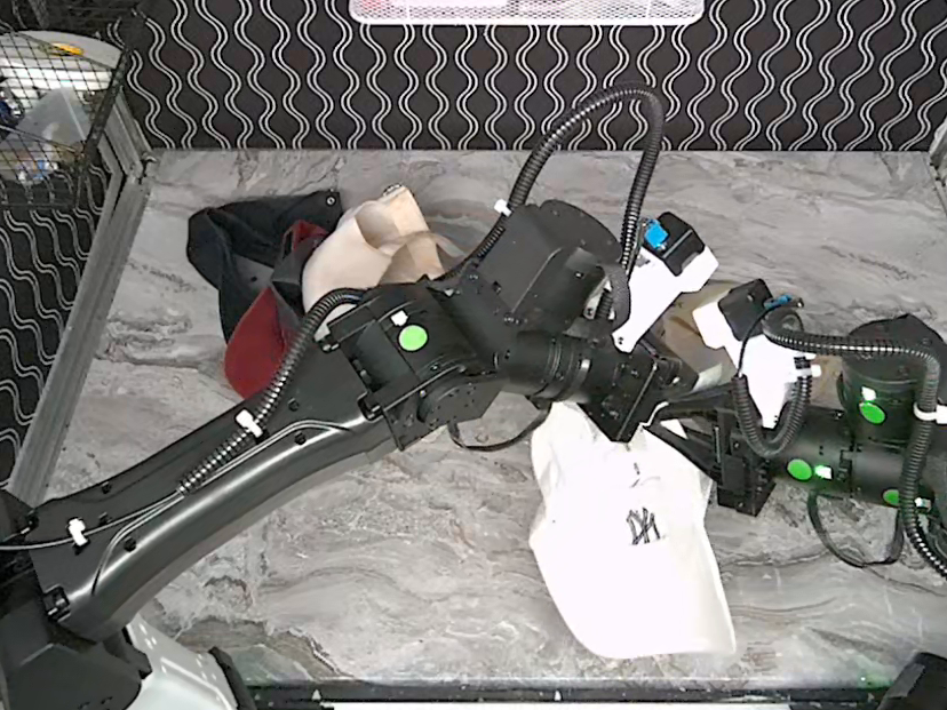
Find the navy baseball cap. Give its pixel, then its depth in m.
(246, 240), 0.996 m
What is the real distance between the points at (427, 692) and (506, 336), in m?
0.499
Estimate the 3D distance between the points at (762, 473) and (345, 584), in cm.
47.6
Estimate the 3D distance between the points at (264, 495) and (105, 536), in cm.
7.6
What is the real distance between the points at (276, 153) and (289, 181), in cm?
5.7
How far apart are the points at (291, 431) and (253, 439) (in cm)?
1.9
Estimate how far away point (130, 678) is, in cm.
45.1
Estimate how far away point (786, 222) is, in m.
1.159
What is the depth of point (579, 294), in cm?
49.8
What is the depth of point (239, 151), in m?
1.256
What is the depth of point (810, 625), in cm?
83.3
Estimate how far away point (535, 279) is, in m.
0.478
